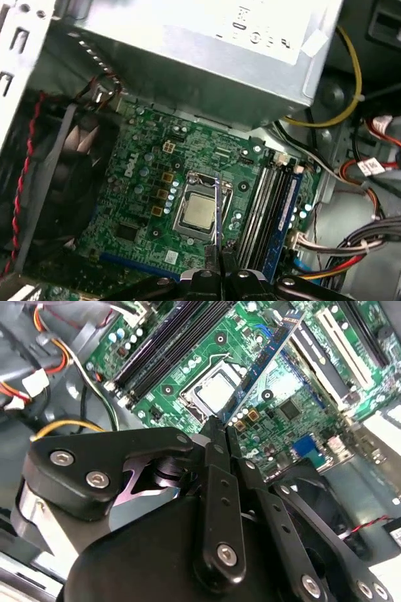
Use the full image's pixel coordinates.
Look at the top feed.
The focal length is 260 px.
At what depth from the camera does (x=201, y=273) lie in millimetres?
116

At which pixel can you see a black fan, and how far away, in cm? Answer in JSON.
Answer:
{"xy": [73, 164], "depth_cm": 16.5}

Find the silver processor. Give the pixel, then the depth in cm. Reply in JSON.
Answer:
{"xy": [196, 211], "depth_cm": 27.2}

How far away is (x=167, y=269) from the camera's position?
0.898 feet

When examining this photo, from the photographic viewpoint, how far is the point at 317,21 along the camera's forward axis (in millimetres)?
145

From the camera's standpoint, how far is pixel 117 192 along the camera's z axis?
0.274 metres

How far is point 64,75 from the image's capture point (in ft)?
0.593

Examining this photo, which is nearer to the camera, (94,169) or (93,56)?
(93,56)

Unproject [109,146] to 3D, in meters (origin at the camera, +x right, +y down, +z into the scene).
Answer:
(-0.077, -0.004, 0.220)

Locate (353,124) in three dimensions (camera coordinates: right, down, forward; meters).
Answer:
(0.175, -0.030, 0.293)

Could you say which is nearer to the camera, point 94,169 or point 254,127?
point 94,169

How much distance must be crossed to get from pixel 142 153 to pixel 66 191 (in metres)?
0.118

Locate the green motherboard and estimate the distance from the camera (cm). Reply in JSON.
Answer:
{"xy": [135, 190], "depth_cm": 26.8}

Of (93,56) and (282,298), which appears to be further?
(93,56)

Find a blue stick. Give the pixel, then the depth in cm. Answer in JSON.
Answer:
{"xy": [288, 210], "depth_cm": 25.8}

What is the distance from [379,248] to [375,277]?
0.116 metres

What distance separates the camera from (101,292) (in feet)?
0.674

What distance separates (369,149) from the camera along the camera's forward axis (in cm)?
29.6

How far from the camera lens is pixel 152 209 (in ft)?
0.882

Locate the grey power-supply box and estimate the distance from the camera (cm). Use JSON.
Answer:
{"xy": [192, 52], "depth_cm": 14.0}

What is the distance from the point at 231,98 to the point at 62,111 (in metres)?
0.103

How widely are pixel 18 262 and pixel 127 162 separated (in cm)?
15.4
